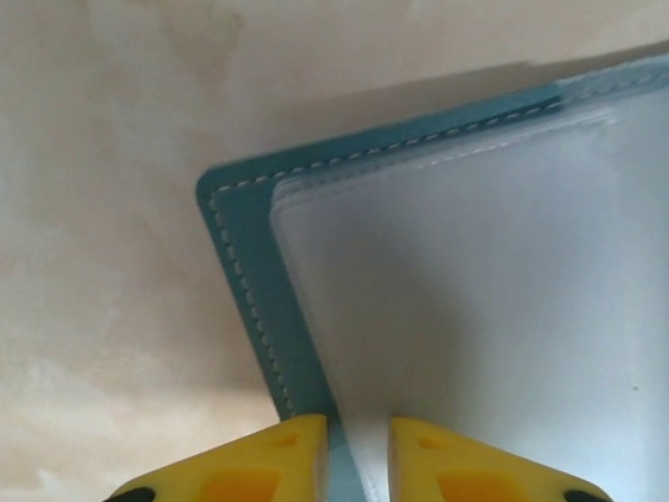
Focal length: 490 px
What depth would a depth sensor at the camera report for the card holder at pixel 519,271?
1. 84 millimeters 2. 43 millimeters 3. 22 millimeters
1
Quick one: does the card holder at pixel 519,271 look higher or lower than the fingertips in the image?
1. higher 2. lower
1
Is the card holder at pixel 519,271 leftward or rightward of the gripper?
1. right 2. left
1
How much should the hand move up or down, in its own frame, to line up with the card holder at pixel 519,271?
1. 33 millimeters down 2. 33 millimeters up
2
